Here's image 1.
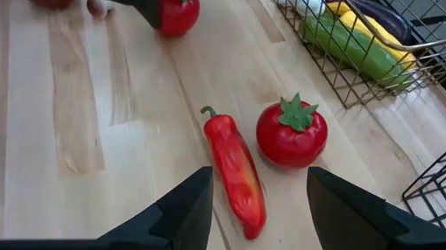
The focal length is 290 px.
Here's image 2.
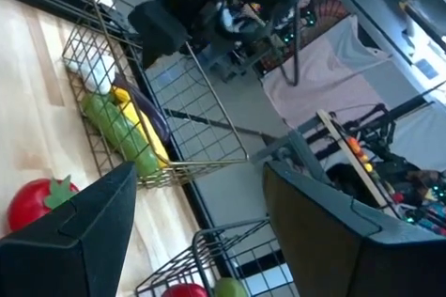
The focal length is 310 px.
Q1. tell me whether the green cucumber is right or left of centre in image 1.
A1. right

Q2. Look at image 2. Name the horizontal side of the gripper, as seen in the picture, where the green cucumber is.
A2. left

